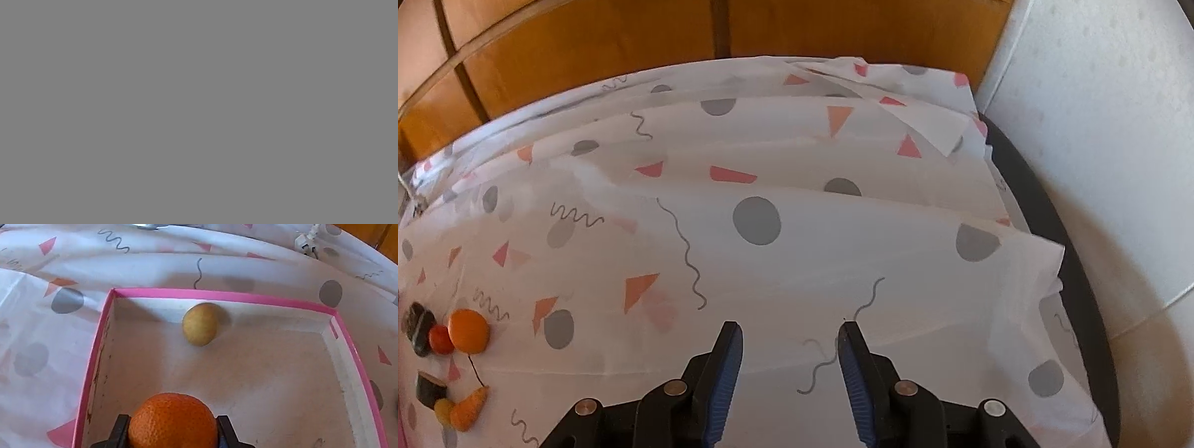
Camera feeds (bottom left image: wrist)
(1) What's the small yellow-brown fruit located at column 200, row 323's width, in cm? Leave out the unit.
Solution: 2.7
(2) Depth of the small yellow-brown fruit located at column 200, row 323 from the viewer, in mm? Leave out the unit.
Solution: 173
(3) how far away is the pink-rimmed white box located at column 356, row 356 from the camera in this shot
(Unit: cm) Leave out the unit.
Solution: 15.8
